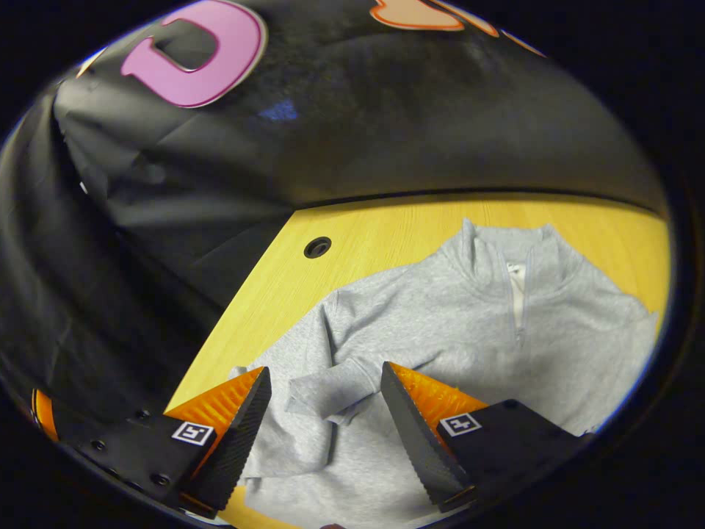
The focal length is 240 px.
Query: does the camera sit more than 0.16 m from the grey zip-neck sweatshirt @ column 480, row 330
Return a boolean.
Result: True
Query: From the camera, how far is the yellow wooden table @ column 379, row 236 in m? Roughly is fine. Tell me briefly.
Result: I'd estimate 0.38 m.
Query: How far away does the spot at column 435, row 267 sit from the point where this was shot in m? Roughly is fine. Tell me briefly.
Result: I'd say 0.28 m.
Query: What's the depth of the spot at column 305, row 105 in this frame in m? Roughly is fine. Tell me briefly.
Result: The depth is 0.26 m.
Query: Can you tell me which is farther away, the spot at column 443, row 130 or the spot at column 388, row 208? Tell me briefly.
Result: The spot at column 388, row 208 sits farther back.
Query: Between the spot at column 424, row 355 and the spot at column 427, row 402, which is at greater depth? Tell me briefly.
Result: The spot at column 424, row 355 sits farther back.
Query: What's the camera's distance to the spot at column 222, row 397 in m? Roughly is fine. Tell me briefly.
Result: The depth is 0.09 m.
